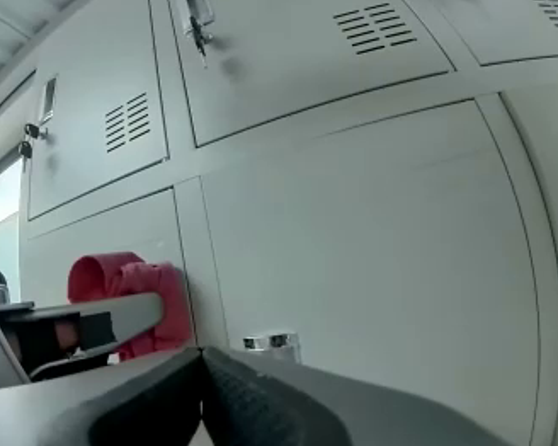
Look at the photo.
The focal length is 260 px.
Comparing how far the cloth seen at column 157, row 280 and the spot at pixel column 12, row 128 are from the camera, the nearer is the cloth seen at column 157, row 280.
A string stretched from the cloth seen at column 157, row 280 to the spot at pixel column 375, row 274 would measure 16.7 cm.
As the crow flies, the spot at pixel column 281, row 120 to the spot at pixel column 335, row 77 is 6.7 cm.
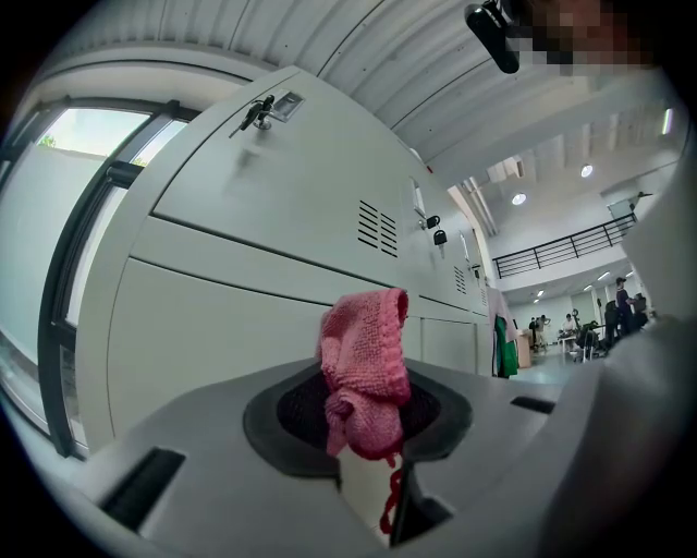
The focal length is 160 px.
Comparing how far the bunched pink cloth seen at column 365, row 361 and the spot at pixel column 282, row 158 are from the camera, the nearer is the bunched pink cloth seen at column 365, row 361.
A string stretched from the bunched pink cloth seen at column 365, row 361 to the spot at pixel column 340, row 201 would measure 15.8 cm.
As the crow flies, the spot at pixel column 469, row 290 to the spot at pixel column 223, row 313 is 52.6 cm.
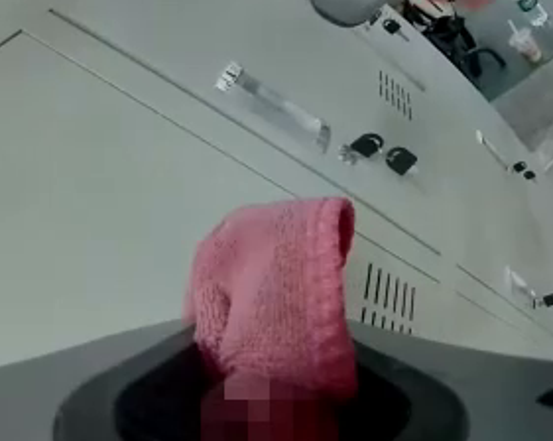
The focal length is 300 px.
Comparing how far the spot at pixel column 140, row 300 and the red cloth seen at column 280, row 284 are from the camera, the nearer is the red cloth seen at column 280, row 284.
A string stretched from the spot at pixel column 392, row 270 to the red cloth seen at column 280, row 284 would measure 19.5 cm.
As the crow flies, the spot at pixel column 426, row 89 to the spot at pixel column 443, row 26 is 115.6 cm.
